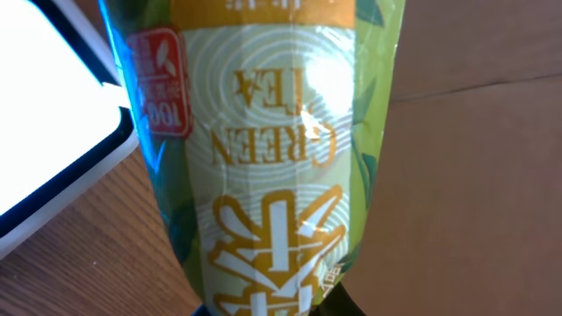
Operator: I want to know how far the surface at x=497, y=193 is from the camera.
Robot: 19.0 cm.
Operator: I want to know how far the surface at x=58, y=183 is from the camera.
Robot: 11.7 cm.
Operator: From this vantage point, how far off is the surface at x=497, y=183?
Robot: 18.6 cm.
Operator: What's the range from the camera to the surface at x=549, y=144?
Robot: 16.1 cm.
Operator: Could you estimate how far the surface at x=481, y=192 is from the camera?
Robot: 19.4 cm.
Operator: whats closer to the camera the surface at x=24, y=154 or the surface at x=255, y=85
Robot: The surface at x=255, y=85.
